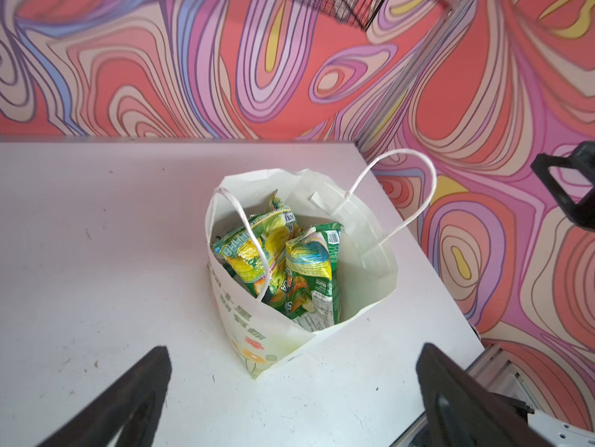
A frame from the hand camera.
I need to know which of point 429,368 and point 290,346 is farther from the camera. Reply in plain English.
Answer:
For point 429,368 versus point 290,346, the deeper object is point 290,346.
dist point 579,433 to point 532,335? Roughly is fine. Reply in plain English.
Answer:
Straight-line distance, point 579,433 to point 532,335: 33 centimetres.
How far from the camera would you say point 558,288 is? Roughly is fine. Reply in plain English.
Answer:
Relative to the camera, point 558,288 sits at a depth of 59 centimetres.
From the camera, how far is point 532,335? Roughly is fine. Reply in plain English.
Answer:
The image puts point 532,335 at a depth of 64 centimetres.
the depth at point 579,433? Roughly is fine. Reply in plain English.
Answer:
The camera sees point 579,433 at a depth of 37 centimetres.
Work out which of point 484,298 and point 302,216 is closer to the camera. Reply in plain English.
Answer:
Comparing how far point 484,298 and point 302,216 are from the camera, the nearer is point 302,216.
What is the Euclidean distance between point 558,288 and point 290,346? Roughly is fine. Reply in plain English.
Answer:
The vector from point 558,288 to point 290,346 has a length of 68 centimetres.
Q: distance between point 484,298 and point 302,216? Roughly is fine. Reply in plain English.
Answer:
A straight line from point 484,298 to point 302,216 would be 65 centimetres long.
